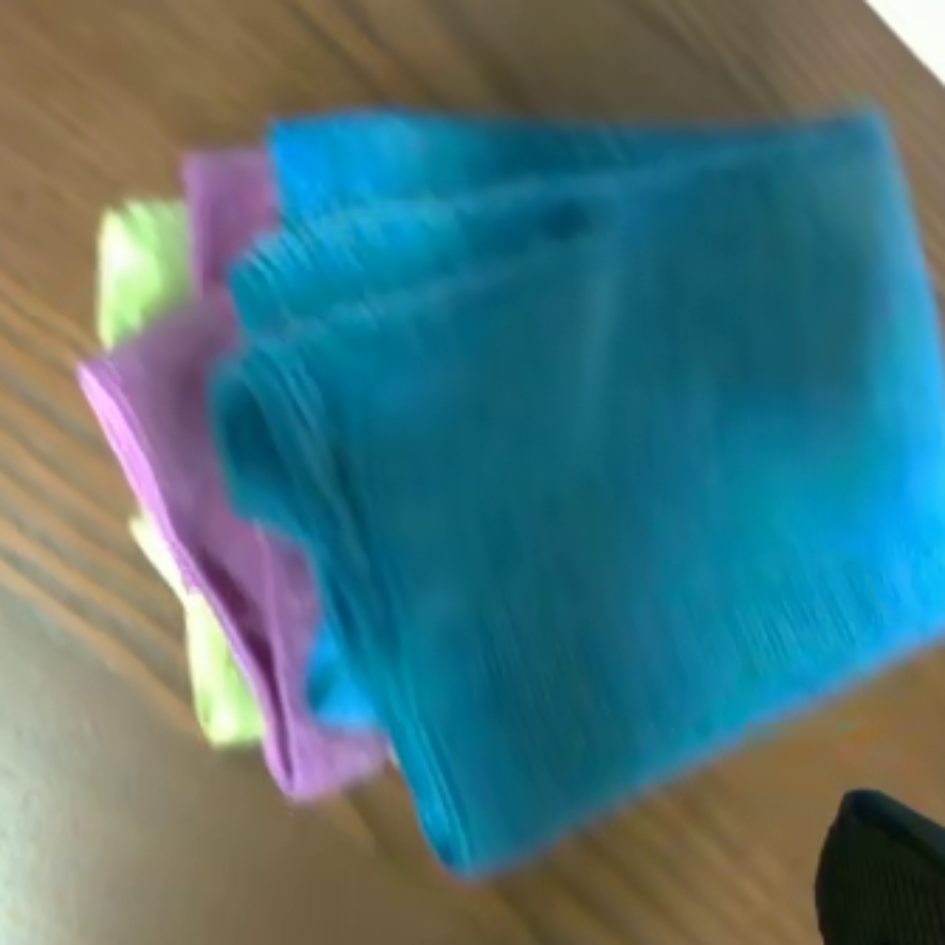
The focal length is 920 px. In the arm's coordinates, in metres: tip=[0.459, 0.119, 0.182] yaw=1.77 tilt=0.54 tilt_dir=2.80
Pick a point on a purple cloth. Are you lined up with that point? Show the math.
Purple cloth: pixel (244, 565)
Going straight down, the gripper lands at: (242, 667)
Error right in the image ≈ 0.000 m
Error up in the image ≈ 0.021 m
Image right, in the arm's axes = (cos(yaw), sin(yaw)) = (cos(1.77), sin(1.77)) = (-0.198, 0.980)
Image up, in the arm's axes = (-sin(yaw), cos(yaw)) = (-0.980, -0.198)
Move = error right × image right + error up × image up = 0.000 × (-0.198, 0.980) + 0.021 × (-0.980, -0.198) = (-0.021, -0.004) m
New position = tip + move = (0.459, 0.119) + (-0.021, -0.004) = (0.438, 0.115) m
Distance to move = √((-0.021)² + (-0.004)²) = 0.021 m
Lined up (within 0.02 m)? 0.021 ≥ 0.02, so no
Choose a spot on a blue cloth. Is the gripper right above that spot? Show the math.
Blue cloth: pixel (588, 404)
Going straight down, the gripper lands at: (242, 667)
Error right in the image ≈ 0.059 m
Error up in the image ≈ 0.053 m
Image right, in the arm's axes = (cos(yaw), sin(yaw)) = (cos(1.77), sin(1.77)) = (-0.198, 0.980)
Image up, in the arm's axes = (-sin(yaw), cos(yaw)) = (-0.980, -0.198)
Move = error right × image right + error up × image up = 0.059 × (-0.198, 0.980) + 0.053 × (-0.980, -0.198) = (-0.064, 0.047) m
New position = tip + move = (0.459, 0.119) + (-0.064, 0.047) = (0.395, 0.166) m
Distance to move = √((-0.064)² + 0.047²) = 0.079 m
Lined up (within 0.02 m)? 0.079 ≥ 0.02, so no
